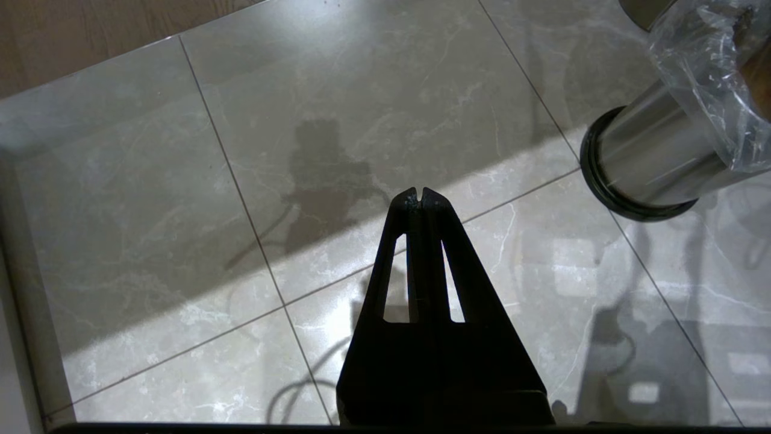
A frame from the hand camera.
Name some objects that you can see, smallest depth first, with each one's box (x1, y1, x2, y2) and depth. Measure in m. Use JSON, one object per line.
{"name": "clear plastic bag", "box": [649, 0, 771, 172], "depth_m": 0.455}
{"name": "stainless steel trash can", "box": [580, 0, 771, 221], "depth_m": 0.461}

